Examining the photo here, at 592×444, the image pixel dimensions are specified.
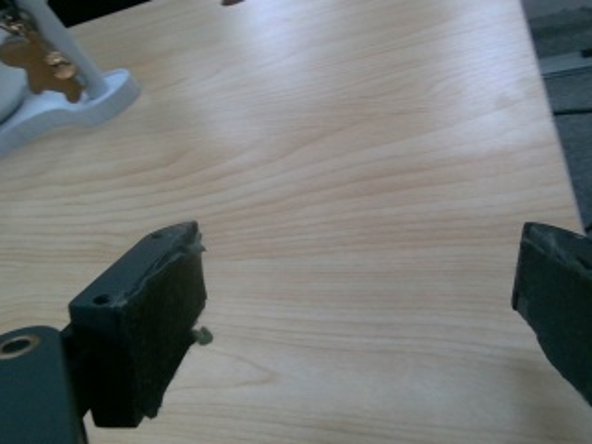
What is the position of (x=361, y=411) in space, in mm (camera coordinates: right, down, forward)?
(20, 58, 121)

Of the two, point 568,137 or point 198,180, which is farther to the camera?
point 568,137

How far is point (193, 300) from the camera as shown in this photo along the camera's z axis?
91mm

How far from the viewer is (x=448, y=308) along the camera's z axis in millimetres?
131

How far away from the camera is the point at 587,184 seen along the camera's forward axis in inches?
34.95

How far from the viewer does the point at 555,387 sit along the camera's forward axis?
0.105m

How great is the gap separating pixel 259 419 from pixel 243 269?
6.4 centimetres

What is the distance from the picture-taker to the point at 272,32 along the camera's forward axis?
334 millimetres

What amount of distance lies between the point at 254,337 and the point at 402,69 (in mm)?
173

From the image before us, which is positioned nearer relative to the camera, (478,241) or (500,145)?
(478,241)

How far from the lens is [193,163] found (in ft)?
0.807

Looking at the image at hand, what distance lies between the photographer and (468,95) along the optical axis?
0.195 metres

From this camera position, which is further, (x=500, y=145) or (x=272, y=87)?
(x=272, y=87)

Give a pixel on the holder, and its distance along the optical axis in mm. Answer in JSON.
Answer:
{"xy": [28, 106], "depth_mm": 390}

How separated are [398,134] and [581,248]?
0.431 feet

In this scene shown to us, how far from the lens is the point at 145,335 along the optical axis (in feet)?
0.235

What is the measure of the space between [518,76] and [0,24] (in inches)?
13.22

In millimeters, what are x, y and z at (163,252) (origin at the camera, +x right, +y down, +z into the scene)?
(-26, 6, 82)
